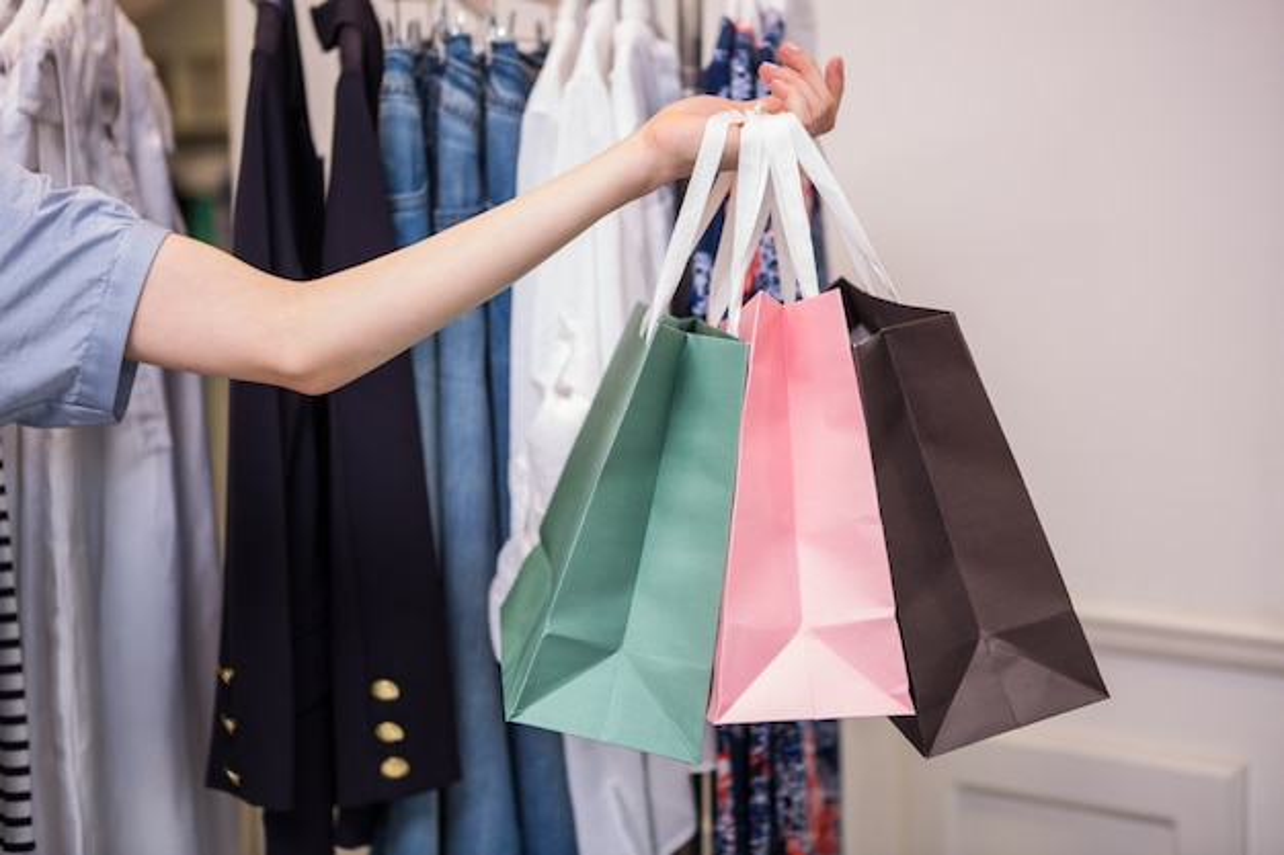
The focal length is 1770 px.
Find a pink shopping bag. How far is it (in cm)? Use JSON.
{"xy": [798, 491], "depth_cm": 117.1}
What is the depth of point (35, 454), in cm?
146.8
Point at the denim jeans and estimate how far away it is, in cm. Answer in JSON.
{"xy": [409, 220], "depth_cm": 154.8}
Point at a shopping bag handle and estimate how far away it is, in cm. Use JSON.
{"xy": [694, 214], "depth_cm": 118.2}
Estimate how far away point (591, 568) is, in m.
1.165
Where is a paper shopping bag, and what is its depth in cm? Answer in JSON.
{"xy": [636, 523], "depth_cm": 118.0}
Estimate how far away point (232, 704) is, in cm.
149.0
